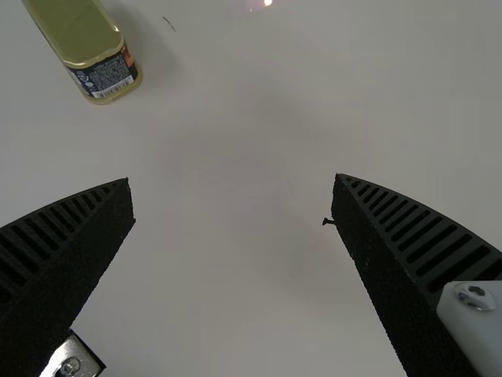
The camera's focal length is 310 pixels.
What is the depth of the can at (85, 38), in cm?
24.2
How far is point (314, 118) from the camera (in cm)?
28.8
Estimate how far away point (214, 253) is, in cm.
24.7
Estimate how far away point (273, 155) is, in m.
0.275
